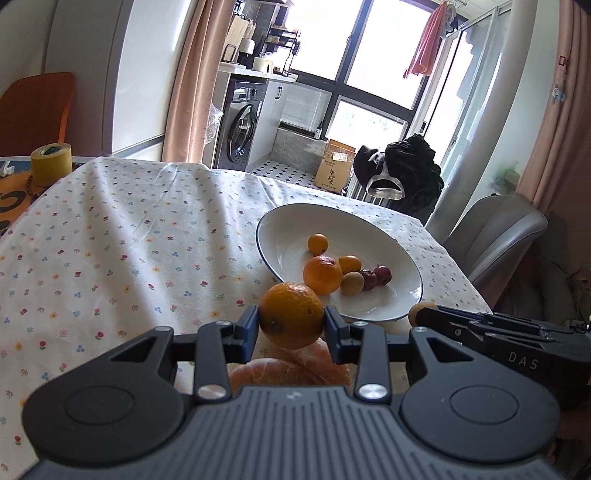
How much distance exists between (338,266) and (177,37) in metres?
1.09

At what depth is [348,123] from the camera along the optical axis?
8.559 feet

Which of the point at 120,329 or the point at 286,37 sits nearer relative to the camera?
the point at 120,329

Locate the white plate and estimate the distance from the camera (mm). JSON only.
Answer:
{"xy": [295, 225], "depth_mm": 356}

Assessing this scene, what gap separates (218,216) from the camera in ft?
1.15

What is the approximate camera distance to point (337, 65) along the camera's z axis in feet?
7.52

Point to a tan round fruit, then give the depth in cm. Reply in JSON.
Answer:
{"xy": [352, 283], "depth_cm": 29.3}

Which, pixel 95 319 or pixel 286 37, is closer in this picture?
pixel 95 319

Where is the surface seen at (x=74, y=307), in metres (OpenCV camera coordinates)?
(-0.192, 0.054, 0.181)

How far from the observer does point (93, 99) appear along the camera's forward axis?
645 mm

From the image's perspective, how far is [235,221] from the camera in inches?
14.05

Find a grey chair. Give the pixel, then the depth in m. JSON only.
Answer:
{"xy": [491, 229], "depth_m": 0.967}

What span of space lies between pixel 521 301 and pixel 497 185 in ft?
1.93

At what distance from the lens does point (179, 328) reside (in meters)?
0.21

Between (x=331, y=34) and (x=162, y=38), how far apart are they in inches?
85.44

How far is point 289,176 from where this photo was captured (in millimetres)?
2585

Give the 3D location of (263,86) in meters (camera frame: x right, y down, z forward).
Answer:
(-0.214, -1.196, 1.801)

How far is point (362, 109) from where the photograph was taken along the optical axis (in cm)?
249.0

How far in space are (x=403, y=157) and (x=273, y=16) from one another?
2.23 m

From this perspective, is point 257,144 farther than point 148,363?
Yes
